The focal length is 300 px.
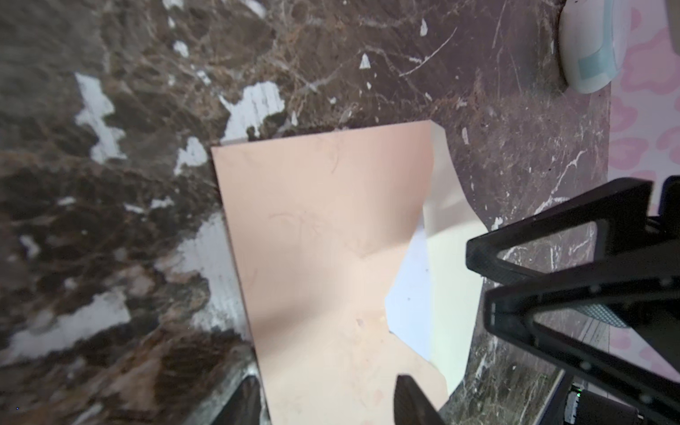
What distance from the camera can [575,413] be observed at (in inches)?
14.42

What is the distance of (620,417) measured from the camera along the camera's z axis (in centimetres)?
34.3

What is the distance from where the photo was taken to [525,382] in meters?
0.305

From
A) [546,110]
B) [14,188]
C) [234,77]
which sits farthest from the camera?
[546,110]

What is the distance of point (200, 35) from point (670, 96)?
702mm

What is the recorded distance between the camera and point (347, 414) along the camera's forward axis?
139mm

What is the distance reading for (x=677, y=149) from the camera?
0.506 meters

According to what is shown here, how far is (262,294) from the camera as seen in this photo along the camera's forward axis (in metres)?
0.108

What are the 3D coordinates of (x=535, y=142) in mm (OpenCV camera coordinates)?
(179, -60, 287)

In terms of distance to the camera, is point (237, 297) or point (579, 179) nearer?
point (237, 297)

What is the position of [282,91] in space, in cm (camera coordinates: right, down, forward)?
(-2.2, -4.2, 11.1)

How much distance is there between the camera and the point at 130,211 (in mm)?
81

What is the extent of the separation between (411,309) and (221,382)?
10.6 cm

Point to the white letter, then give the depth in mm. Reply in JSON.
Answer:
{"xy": [412, 296], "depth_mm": 169}

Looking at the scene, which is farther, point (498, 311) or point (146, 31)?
point (498, 311)

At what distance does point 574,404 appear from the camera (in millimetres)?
369

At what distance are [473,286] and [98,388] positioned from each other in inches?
8.28

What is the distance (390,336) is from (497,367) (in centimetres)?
15.7
